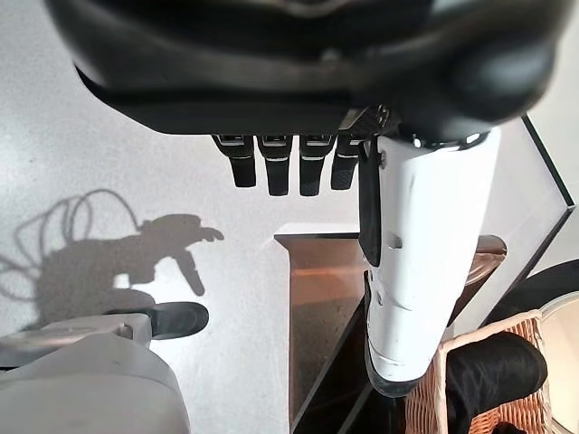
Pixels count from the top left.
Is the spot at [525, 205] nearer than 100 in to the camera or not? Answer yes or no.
Yes
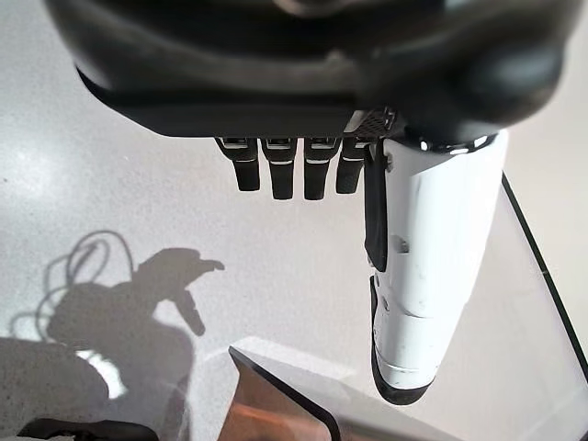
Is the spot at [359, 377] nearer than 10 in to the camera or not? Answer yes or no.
No
